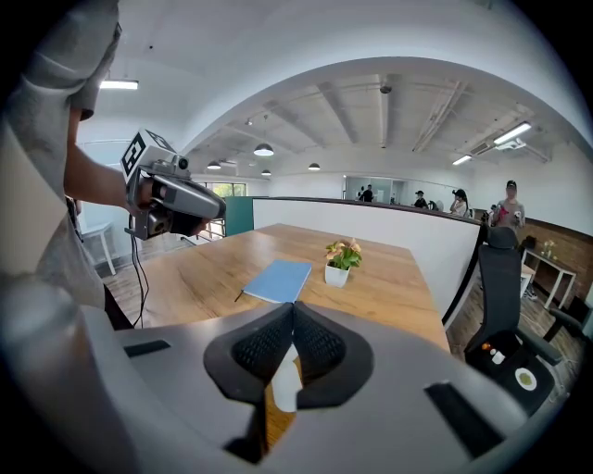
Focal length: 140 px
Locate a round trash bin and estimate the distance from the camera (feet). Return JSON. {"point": null, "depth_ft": null}
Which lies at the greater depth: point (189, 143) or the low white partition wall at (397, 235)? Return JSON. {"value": "point (189, 143)"}
